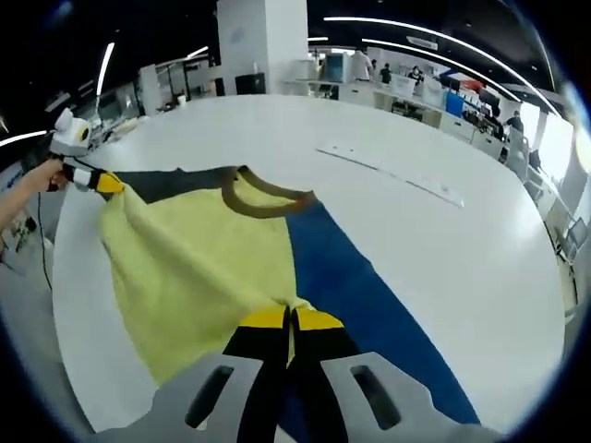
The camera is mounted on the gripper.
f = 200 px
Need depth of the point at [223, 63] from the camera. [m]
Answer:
2.268 meters or so.
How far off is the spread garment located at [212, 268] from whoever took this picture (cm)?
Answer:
Depth: 16.6 centimeters.
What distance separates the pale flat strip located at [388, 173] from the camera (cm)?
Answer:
30.2 centimeters from the camera.
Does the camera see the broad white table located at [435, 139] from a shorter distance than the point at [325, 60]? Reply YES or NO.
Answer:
YES
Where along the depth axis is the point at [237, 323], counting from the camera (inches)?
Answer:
It's about 5.0 inches away.
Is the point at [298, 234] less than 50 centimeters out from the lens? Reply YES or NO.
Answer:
YES
